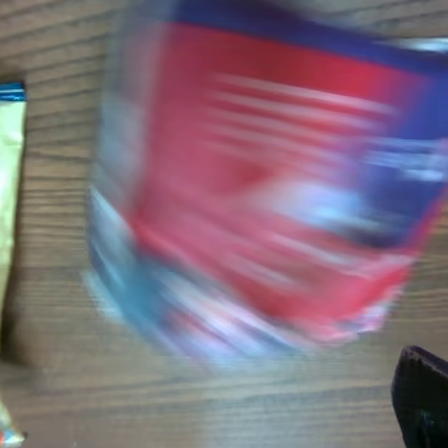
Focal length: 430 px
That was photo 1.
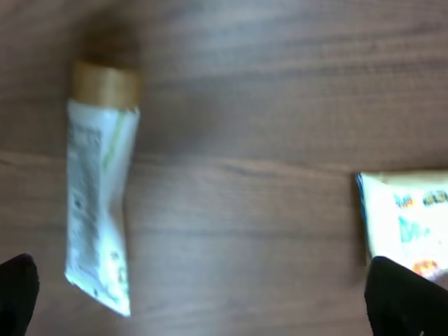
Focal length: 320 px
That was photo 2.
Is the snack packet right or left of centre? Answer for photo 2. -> right
